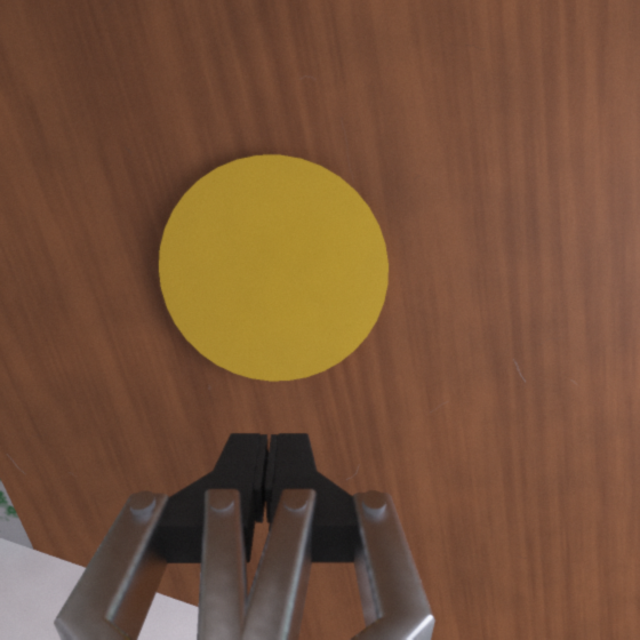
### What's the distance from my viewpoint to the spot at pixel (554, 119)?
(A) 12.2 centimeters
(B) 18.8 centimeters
B

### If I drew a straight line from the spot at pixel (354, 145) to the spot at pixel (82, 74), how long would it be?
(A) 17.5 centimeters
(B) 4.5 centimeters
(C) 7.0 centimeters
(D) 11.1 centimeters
D

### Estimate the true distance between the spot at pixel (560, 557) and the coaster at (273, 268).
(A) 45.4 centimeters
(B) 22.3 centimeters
B

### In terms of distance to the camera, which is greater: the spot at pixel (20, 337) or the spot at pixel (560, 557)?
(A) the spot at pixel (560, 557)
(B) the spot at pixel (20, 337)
A

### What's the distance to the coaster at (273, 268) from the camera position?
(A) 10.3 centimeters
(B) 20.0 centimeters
B

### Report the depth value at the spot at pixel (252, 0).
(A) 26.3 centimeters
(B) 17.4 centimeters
B

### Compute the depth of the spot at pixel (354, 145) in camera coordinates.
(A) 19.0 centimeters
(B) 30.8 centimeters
A

